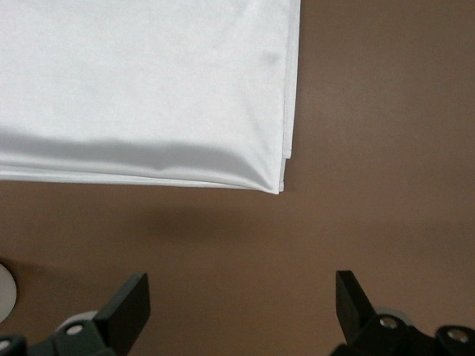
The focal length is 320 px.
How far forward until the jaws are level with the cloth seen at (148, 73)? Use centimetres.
19.8 cm
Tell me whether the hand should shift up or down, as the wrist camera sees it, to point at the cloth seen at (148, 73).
Up
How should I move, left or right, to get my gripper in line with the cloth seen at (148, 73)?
Left
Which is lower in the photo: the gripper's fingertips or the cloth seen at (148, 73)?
The gripper's fingertips
